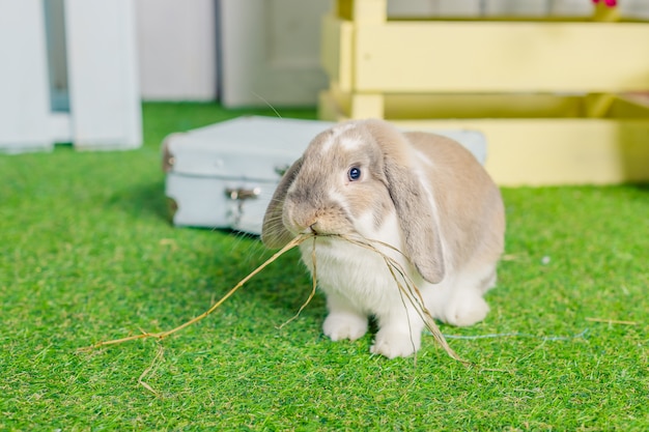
Are the camera and pixel 78,232 separated by more than 800 millimeters? Answer yes or no.
Yes.
What's the spatial distance between the suitcase latch at 241,200 and the metal suitcase at 243,169? Roughly is fine.
Approx. 31 millimeters.
how far apart pixel 602,315 and the fluffy rabbit at 396,216
Roughly is fine.
Approx. 221 millimeters.
Which sits closer to the camera, the suitcase latch at 241,200 or the fluffy rabbit, in this frame?
The fluffy rabbit.
Depth-wise, pixel 491,85 or the metal suitcase: which comes first?
The metal suitcase.
Camera distance of pixel 602,315? Roughly is fine.
Approx. 904 millimeters.
